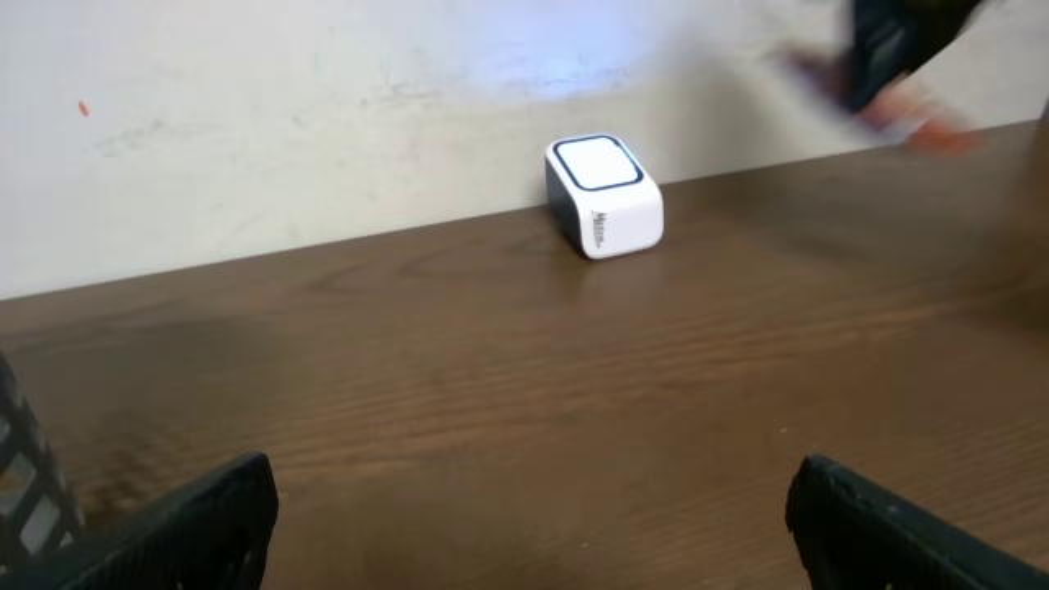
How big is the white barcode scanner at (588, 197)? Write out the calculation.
Real size ~ 11.0 cm
Endpoints: (549, 205), (655, 184)
Apparent size = sqrt((655 - 549)**2 + (205 - 184)**2) = 108 px
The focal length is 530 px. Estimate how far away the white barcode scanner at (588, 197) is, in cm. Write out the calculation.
Distance = focal length * real size / apparent size = 530 * 11.0 / 108 = 54.0 cm
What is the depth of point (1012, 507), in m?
0.266
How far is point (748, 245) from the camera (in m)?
0.529
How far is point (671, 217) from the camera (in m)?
0.594
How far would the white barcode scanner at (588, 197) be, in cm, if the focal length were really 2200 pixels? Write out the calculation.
Distance = focal length * real size / apparent size = 2200 * 11.0 / 108 = 224.1 cm
